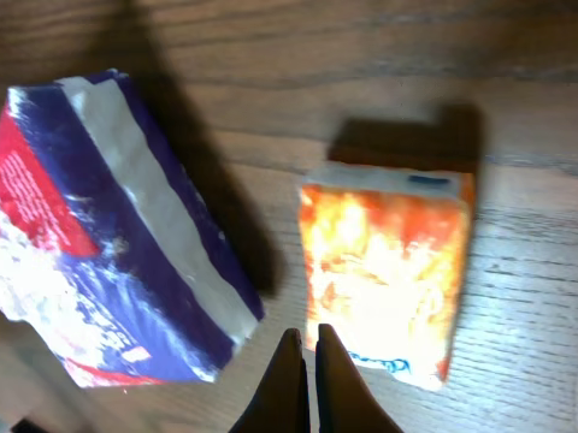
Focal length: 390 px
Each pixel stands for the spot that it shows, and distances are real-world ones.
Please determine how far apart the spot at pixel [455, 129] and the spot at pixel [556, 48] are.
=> about 0.031 meters
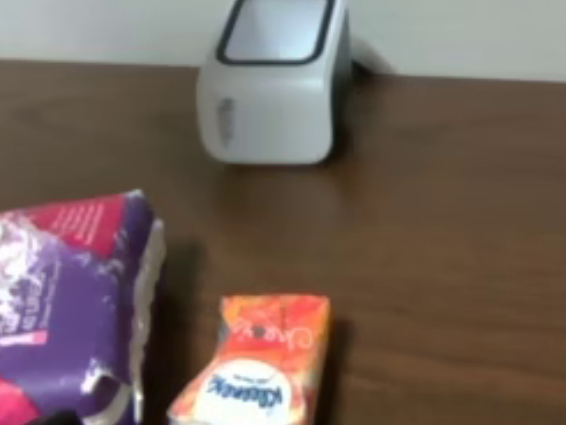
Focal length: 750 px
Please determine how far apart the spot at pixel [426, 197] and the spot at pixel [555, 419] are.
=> about 0.183 meters
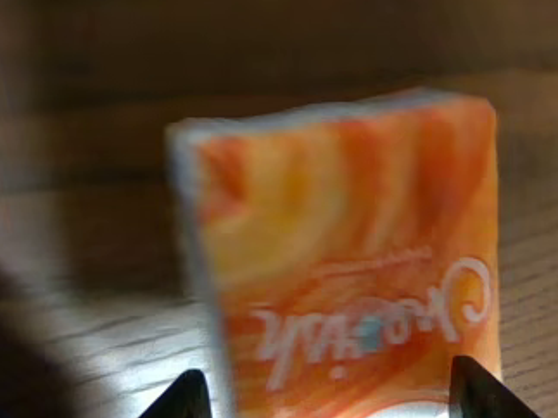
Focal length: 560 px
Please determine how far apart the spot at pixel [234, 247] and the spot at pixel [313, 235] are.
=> about 0.013 meters
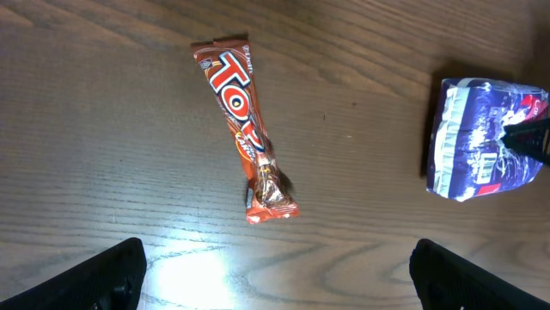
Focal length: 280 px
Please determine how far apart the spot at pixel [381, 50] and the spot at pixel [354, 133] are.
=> about 0.094 meters
